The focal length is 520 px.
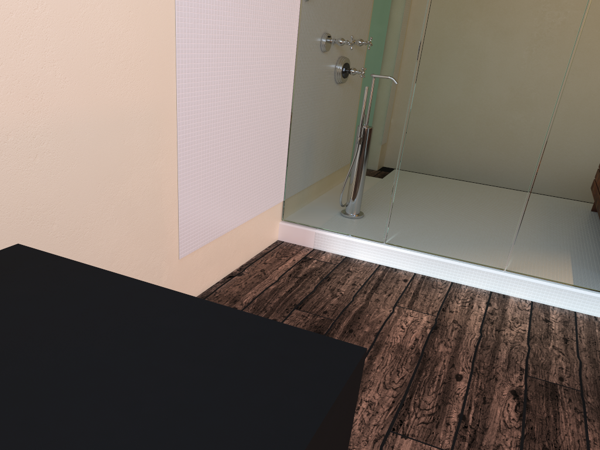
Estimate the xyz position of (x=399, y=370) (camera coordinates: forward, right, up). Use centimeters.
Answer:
(214, 41, -51)

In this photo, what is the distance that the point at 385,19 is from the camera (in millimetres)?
2614

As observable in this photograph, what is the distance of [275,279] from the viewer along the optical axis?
2798 mm

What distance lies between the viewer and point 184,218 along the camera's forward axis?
227cm

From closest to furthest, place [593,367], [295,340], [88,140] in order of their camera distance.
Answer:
[295,340] < [88,140] < [593,367]

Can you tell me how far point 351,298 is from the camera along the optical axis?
267cm

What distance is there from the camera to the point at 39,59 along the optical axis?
4.69ft

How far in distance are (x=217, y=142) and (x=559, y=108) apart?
1.60 m

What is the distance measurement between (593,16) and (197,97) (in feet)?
5.73

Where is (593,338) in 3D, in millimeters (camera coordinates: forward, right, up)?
(2489, 1406, -447)

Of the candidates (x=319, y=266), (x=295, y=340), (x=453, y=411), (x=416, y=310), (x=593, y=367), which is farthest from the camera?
(x=319, y=266)

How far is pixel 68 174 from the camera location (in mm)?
1617

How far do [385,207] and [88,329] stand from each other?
7.53 ft

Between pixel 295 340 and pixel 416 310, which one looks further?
pixel 416 310

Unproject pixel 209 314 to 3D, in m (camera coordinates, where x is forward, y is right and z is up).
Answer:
(0.93, -0.16, -0.12)

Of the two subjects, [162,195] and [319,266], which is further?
[319,266]

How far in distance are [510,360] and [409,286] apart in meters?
0.72

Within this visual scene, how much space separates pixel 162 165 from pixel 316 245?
54.3 inches

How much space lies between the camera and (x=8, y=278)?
3.24ft

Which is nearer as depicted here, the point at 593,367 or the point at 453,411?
the point at 453,411

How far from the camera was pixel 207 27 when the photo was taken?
6.81 feet

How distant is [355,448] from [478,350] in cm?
87

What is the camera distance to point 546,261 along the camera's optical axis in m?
2.71
